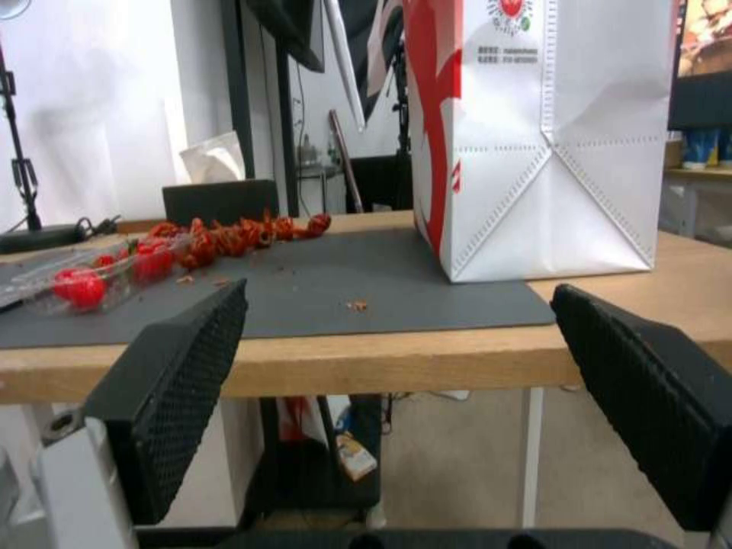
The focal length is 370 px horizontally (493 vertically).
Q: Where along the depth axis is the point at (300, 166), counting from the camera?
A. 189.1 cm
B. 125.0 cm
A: A
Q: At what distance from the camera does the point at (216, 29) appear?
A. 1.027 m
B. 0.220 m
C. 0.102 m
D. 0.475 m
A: A
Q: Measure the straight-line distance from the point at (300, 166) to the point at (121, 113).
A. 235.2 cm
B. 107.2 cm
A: B
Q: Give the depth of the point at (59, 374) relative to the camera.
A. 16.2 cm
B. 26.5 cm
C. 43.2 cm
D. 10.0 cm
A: B
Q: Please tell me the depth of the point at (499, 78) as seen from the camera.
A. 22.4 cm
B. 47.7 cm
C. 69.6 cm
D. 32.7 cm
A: D
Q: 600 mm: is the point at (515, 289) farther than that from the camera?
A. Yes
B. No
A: B
